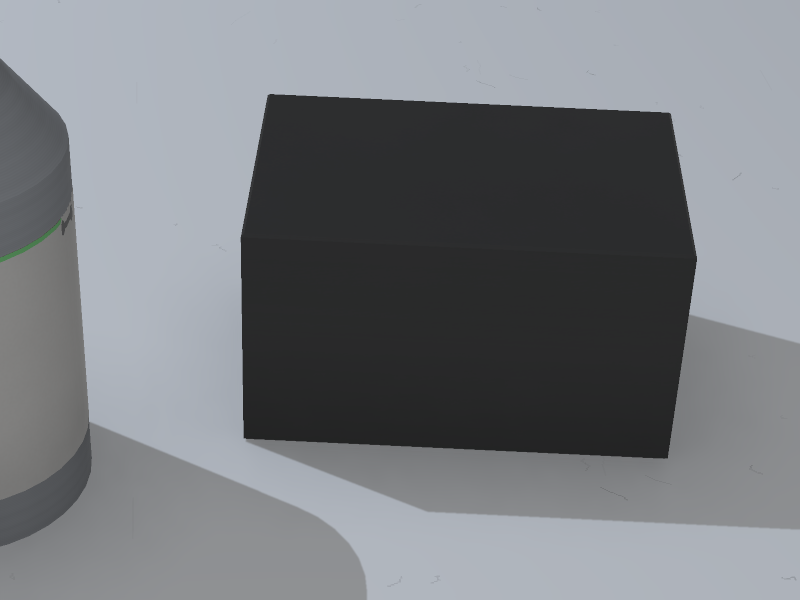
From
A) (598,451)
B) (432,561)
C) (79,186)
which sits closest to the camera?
(432,561)

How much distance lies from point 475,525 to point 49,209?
13.8cm

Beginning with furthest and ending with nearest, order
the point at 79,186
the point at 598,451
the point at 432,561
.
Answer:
the point at 79,186, the point at 598,451, the point at 432,561

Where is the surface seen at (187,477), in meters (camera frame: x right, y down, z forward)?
(-0.056, 0.047, 0.502)

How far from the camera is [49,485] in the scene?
47.8 cm

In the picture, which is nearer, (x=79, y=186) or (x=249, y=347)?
(x=249, y=347)

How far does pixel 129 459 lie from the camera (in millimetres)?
507

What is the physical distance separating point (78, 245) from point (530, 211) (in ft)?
0.553

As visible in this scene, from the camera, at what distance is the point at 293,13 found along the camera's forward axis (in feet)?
2.414

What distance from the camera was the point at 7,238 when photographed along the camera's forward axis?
43.2 centimetres

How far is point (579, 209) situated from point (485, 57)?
22.7 cm

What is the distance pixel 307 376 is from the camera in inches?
19.78

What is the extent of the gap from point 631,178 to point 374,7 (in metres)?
0.259

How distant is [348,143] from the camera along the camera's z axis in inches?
20.42

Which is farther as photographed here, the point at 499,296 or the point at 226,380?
the point at 226,380

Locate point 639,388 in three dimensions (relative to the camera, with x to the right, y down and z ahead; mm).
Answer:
(64, 23, 501)

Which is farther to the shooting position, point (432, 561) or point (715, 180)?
point (715, 180)

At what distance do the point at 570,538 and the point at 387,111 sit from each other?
0.436 ft

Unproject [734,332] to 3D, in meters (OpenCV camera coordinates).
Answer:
(0.100, 0.010, 0.567)

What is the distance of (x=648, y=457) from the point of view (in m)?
0.514

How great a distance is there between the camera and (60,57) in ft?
2.291

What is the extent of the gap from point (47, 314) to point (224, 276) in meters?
0.133

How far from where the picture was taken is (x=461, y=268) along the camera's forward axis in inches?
18.96
